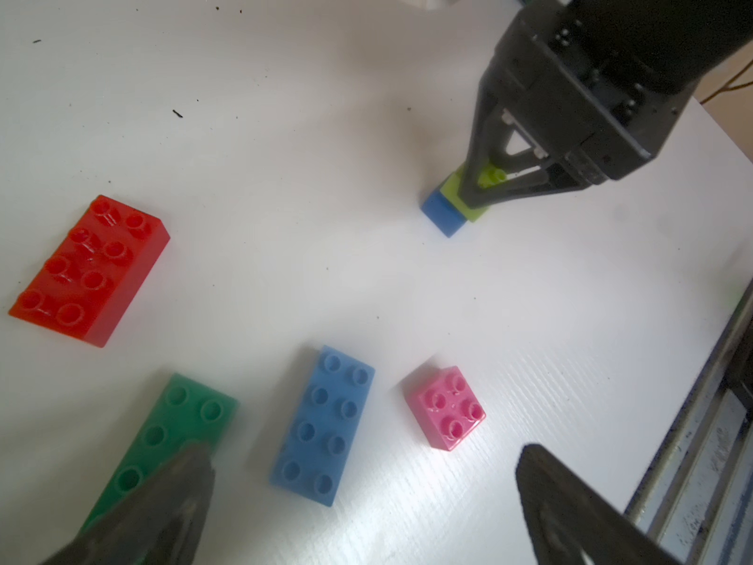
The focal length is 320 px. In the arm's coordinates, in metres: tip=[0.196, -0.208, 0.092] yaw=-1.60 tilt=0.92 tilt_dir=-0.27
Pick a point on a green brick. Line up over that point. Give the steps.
Green brick: at (192, 413)
Spot straight below the gripper: (327, 449)
Offset right in the image ≈ -0.060 m
Offset up in the image ≈ 0.014 m
Image right, in the arm's axes = (cos(yaw), sin(yaw)) = (cos(-1.60), sin(-1.60)) = (-0.029, -1.000)
Image up, in the arm's axes = (-sin(yaw), cos(yaw)) = (1.000, -0.029)
Move = offset right · image right + offset up · image up = -0.060 · (-0.029, -1.000) + 0.014 · (1.000, -0.029) = (0.016, 0.060) m
Target = tip + move = (0.196, -0.208) + (0.016, 0.060) = (0.212, -0.148) m
Distance to move = √(0.016² + 0.060²) = 0.062 m
Lined up before the move (within 0.02 m)? 0.062 ≥ 0.02, so no
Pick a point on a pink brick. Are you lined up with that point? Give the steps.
Pink brick: at (446, 408)
Spot straight below the gripper: (327, 449)
Offset right in the image ≈ 0.068 m
Offset up in the image ≈ 0.017 m
Image right, in the arm's axes = (cos(yaw), sin(yaw)) = (cos(-1.60), sin(-1.60)) = (-0.029, -1.000)
Image up, in the arm's axes = (-sin(yaw), cos(yaw)) = (1.000, -0.029)
Move = offset right · image right + offset up · image up = 0.068 · (-0.029, -1.000) + 0.017 · (1.000, -0.029) = (0.015, -0.068) m
Target = tip + move = (0.196, -0.208) + (0.015, -0.068) = (0.211, -0.276) m
Distance to move = √(0.015² + (-0.068)²) = 0.070 m
Lined up (within 0.02 m)? 0.070 ≥ 0.02, so no
